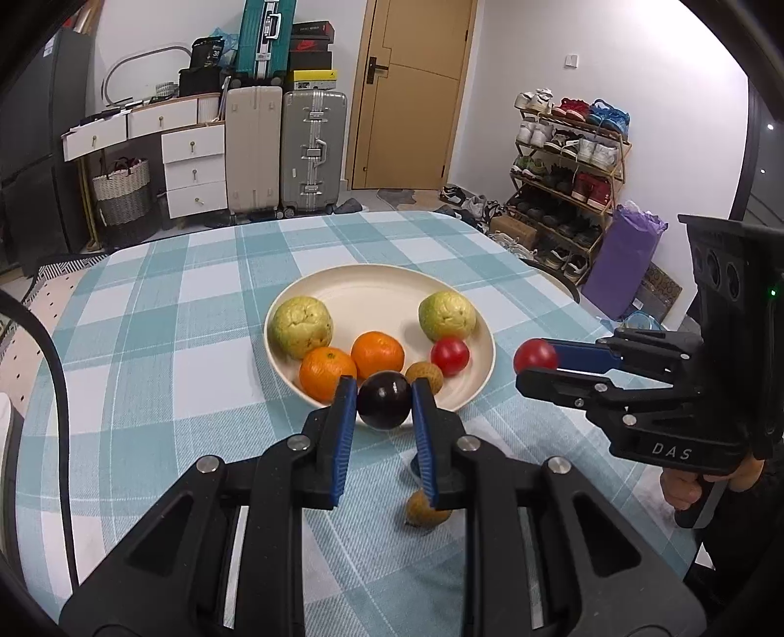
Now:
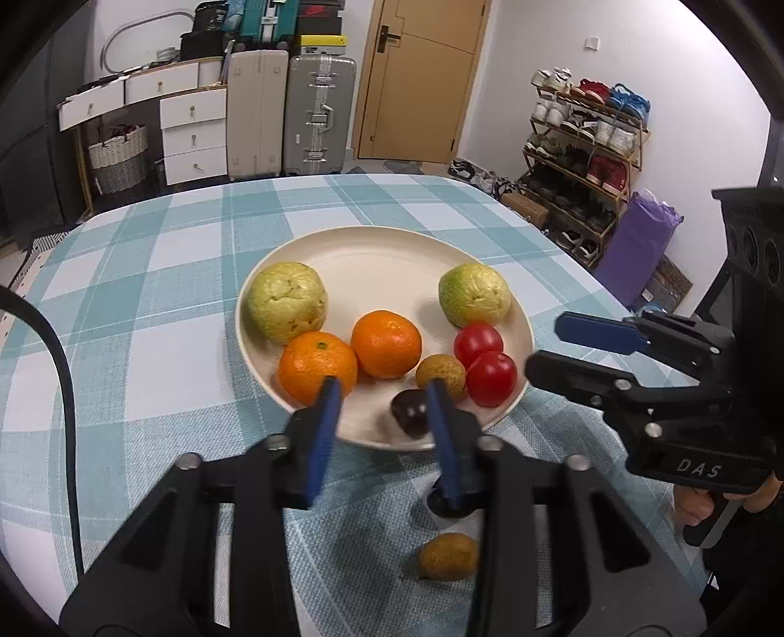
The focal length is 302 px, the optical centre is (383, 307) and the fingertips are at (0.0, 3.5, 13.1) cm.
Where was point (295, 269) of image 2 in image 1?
[308, 301]
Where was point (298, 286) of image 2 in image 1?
[311, 314]
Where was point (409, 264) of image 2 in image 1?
[396, 294]
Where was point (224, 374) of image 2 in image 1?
[254, 381]
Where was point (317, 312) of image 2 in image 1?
[326, 333]
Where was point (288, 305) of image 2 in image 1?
[304, 328]
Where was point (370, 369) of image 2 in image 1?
[365, 372]
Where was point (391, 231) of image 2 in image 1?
[381, 267]
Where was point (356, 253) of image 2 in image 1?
[354, 286]
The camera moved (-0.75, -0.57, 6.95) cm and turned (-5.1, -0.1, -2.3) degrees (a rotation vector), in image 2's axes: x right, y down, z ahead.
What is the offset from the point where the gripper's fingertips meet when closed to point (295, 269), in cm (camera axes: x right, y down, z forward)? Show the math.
Match in image 1: (308, 301)
Lens distortion: too large to triangulate
Depth ≈ 18.7 cm
Right of the camera ≈ -5.6 cm
Down from the camera ≈ -2.4 cm
From the fingertips = (right, down, depth) - fingertips = (-5.6, -2.4, 18.7) - (0.0, 3.5, 13.1) = (-5.6, -5.9, 5.6) cm
Would the fingertips close on that exact spot? no
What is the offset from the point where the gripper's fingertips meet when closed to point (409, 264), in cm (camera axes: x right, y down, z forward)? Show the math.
Match in image 1: (396, 294)
Lens distortion: too large to triangulate
Depth ≈ 29.8 cm
Right of the camera = (x - centre x) × depth / focal length = (409 - 383) × 29.8 / 302 = 2.6 cm
Down from the camera = (y - centre y) × depth / focal length = (264 - 307) × 29.8 / 302 = -4.2 cm
From the fingertips = (right, down, depth) - fingertips = (2.6, -4.2, 29.8) - (0.0, 3.5, 13.1) = (2.6, -7.7, 16.7) cm
Would the fingertips close on that exact spot? no
